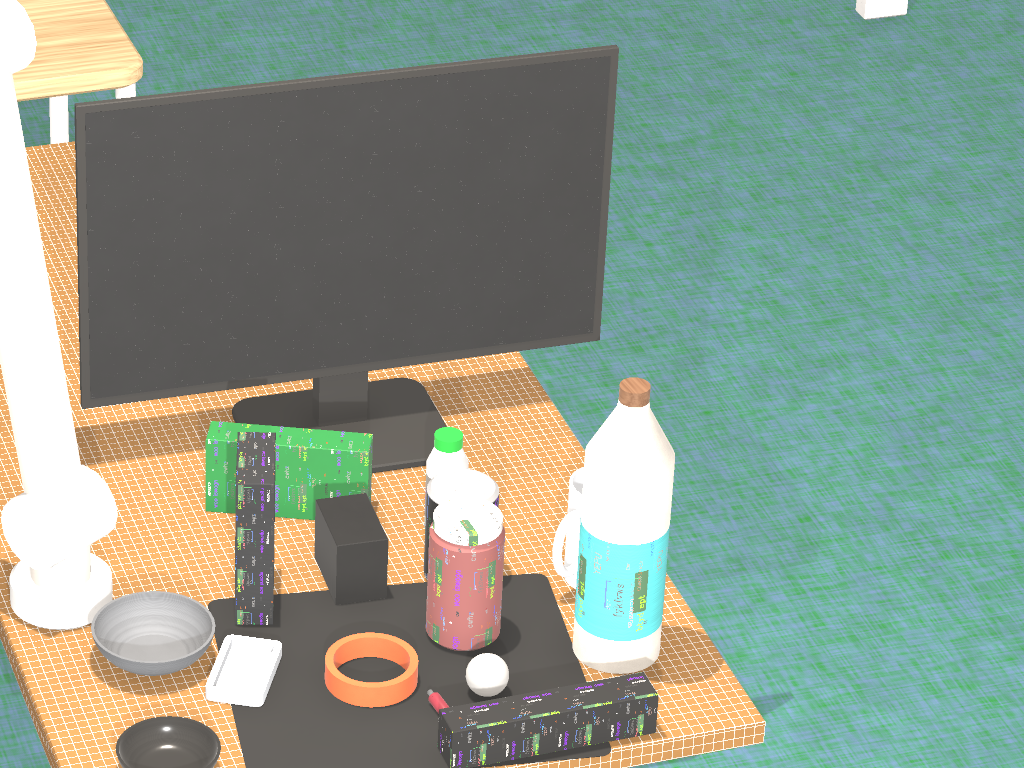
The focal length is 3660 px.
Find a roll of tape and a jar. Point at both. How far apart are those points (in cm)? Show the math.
Roll of tape: pixel (367, 689), depth ≈ 357.5 cm
Jar: pixel (465, 574), depth ≈ 361.7 cm
Difference across the image ≈ 14.6 cm
Depth difference = 361.7 - 357.5 = 4.2 cm
Straight-line distance = sqrt(difference across the image^2 + depth difference^2) = sqrt(14.6^2 + 4.2^2) = 15.2 cm
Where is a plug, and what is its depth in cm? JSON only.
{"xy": [436, 700], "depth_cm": 358.1}
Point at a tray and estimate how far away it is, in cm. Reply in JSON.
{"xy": [243, 670], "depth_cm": 362.4}
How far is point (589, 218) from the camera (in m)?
3.96
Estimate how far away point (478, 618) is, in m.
3.65
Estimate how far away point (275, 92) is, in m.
3.76
